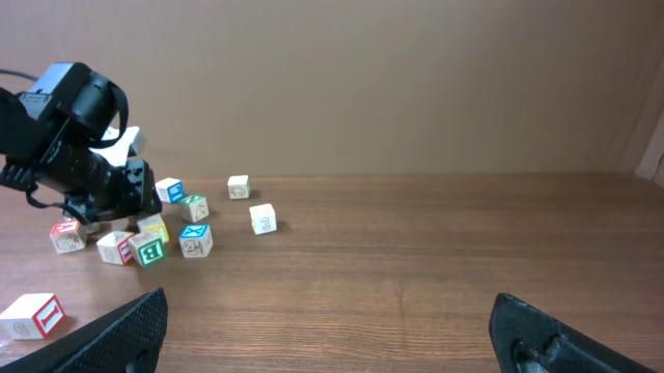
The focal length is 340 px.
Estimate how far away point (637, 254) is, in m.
0.404
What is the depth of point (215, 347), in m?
0.299
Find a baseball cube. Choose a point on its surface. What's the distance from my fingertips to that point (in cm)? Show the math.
Where the fingertips would meet: pixel (328, 309), depth ≈ 9.5 cm
Baseball cube: pixel (264, 217), depth ≈ 45.5 cm
Forward = object depth − fingertip depth = 45.5 − 9.5 = 36.0 cm
Right of the fingertips ≈ -8.7 cm
Down from the fingertips ≈ 0.8 cm
Straight-line distance = √(forward² + right² + down²) = √(36.0² + (-8.7)² + 0.8²) = 37.0 cm
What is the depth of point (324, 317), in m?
0.327
